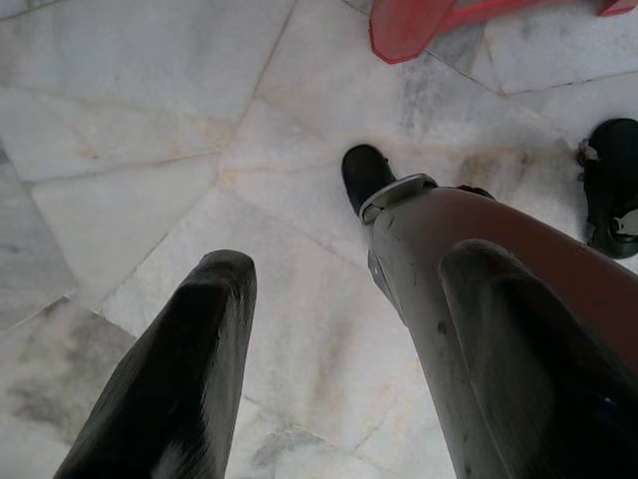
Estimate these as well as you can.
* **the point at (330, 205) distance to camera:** 627 mm
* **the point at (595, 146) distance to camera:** 574 mm
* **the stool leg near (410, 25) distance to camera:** 422 mm
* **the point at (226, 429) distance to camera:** 77 mm
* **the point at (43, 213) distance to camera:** 664 mm
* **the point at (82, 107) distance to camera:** 617 mm
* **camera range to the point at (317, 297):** 661 mm
